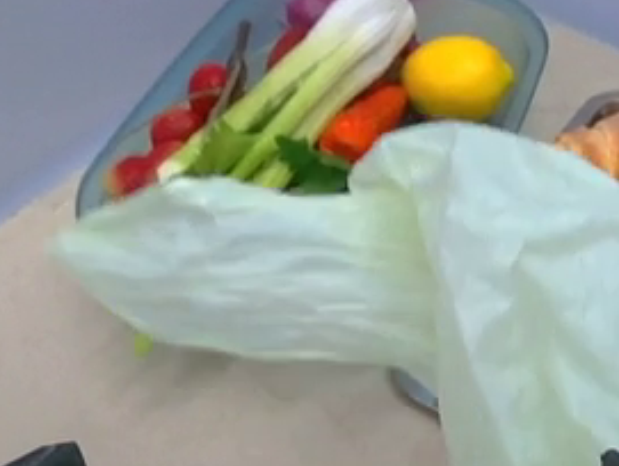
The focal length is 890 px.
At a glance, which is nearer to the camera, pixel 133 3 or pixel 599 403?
pixel 599 403

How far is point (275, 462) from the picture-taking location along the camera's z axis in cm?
52.5

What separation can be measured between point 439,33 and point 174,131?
0.852 feet

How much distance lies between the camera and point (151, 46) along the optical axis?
722 millimetres

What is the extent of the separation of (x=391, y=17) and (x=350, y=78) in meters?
0.071

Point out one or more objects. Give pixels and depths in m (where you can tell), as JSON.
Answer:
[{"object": "lemon", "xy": [457, 76], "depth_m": 0.672}, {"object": "glass dish", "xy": [521, 7]}, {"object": "leek", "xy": [330, 51], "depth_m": 0.621}]

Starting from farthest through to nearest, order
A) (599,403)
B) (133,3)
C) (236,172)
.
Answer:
(133,3)
(236,172)
(599,403)

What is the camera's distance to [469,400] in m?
0.198

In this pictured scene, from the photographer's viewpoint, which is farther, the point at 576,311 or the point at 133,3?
the point at 133,3

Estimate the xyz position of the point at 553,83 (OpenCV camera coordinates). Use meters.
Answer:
(0.207, -0.126, 0.752)

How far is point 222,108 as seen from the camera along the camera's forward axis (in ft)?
1.787

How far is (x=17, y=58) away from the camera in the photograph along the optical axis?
0.635 meters

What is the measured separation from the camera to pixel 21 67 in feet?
2.101

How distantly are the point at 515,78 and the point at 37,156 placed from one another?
36.0 centimetres

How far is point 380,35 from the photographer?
651 millimetres

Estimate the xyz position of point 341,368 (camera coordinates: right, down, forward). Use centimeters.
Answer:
(2.1, 8.7, 56.7)

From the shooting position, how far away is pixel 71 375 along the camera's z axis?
577mm

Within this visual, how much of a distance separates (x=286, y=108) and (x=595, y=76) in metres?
0.322
